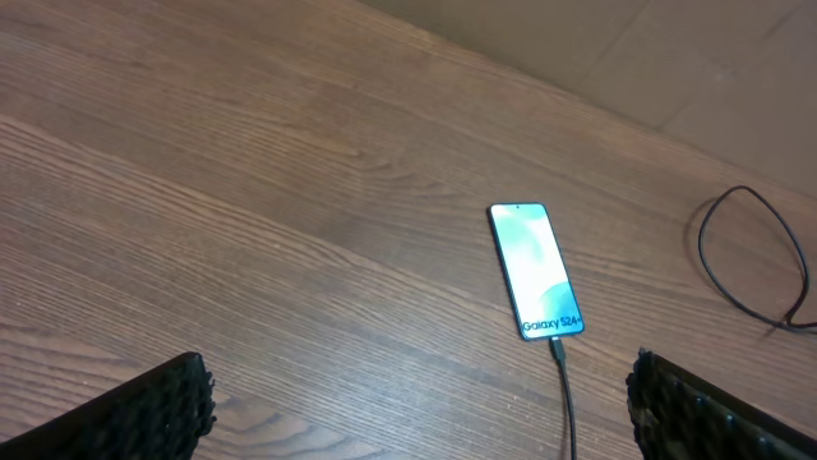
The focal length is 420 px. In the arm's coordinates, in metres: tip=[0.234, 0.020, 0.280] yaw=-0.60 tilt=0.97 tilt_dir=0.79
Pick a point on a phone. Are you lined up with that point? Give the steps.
Phone: pixel (540, 289)
Where the gripper would land if lowered straight down: (315, 429)
Offset right in the picture ≈ 0.222 m
Offset up in the picture ≈ 0.141 m
Picture right, in the arm's axes = (cos(yaw), sin(yaw)) = (cos(-0.60), sin(-0.60)) = (0.825, -0.565)
Picture up, in the arm's axes = (-sin(yaw), cos(yaw)) = (0.565, 0.825)
Move = offset right · picture right + offset up · picture up = 0.222 · (0.825, -0.565) + 0.141 · (0.565, 0.825) = (0.263, -0.009) m
Goal = tip + move = (0.234, 0.020) + (0.263, -0.009) = (0.497, 0.011) m
Distance to move = √(0.263² + (-0.009)²) = 0.263 m
Lined up (within 0.02 m)? 0.263 ≥ 0.02, so no
